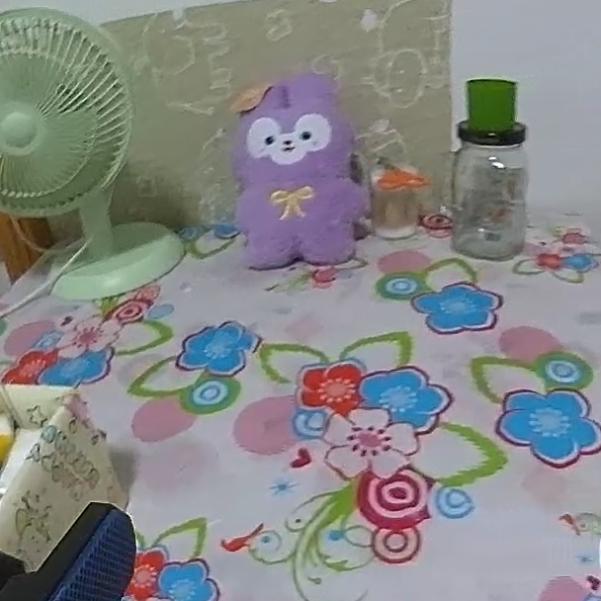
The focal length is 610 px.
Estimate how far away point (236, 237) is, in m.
0.739
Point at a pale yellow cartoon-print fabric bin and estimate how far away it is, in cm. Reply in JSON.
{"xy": [66, 474], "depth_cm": 30.6}
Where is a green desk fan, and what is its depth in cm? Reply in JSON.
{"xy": [28, 100], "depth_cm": 47.2}
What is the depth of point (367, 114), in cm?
70.6
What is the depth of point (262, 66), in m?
0.674
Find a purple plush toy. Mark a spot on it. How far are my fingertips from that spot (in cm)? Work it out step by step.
Where the fingertips would meet: at (371, 510), depth ≈ 12.9 cm
Purple plush toy: at (302, 202), depth ≈ 62.8 cm
Forward = object depth − fingertip depth = 62.8 − 12.9 = 49.9 cm
Right of the fingertips ≈ -6.8 cm
Down from the fingertips ≈ -18.4 cm
Distance = √(forward² + right² + down²) = √(49.9² + (-6.8)² + (-18.4)²) = 53.6 cm
